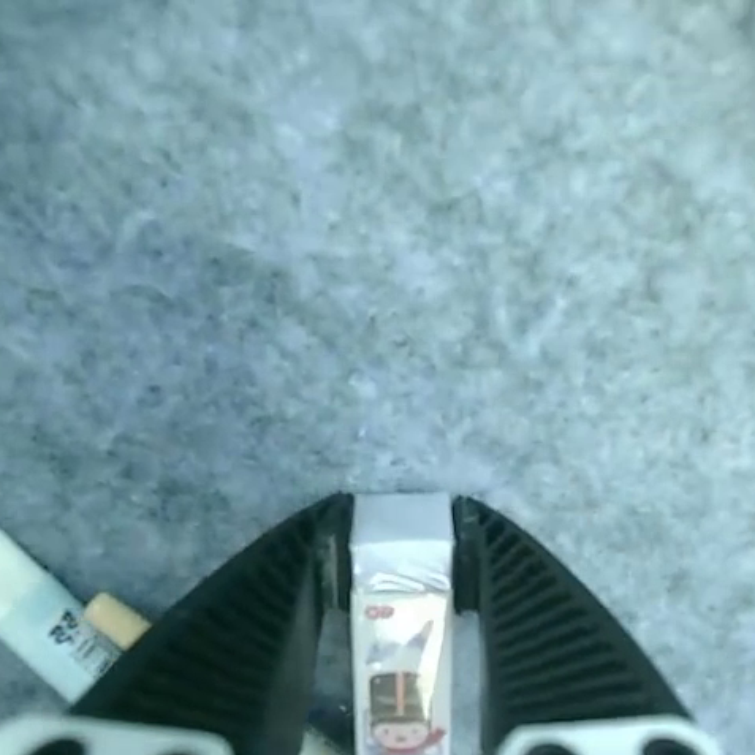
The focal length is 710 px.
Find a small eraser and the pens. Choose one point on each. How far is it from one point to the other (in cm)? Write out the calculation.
Small eraser: at (401, 599), depth ≈ 10.9 cm
Pens: at (15, 599), depth ≈ 11.9 cm
Offset in the image plane ≈ 6.5 cm
Depth offset = 11.9 - 10.9 = 1.0 cm
Straight-line distance = sqrt(offset in the image plane^2 + depth offset^2) = sqrt(6.5^2 + 1.0^2) = 6.6 cm
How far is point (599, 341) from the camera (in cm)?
11.0
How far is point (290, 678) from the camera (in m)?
0.092
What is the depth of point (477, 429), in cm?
11.6
